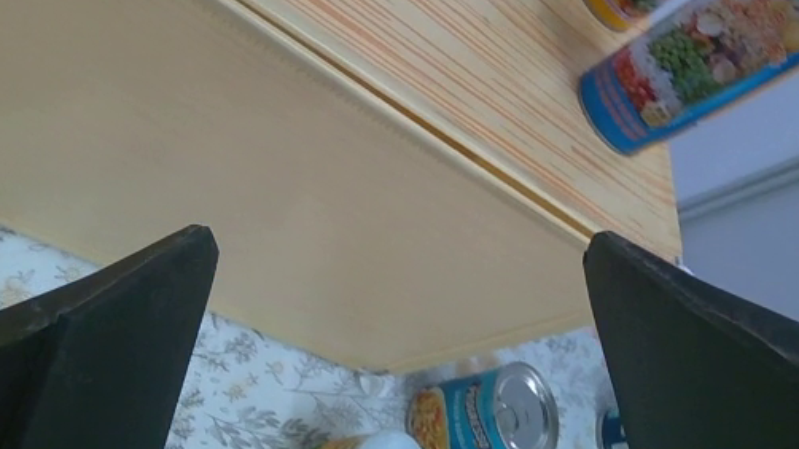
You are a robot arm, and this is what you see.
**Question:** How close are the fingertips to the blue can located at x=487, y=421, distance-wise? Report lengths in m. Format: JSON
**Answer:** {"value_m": 0.413}

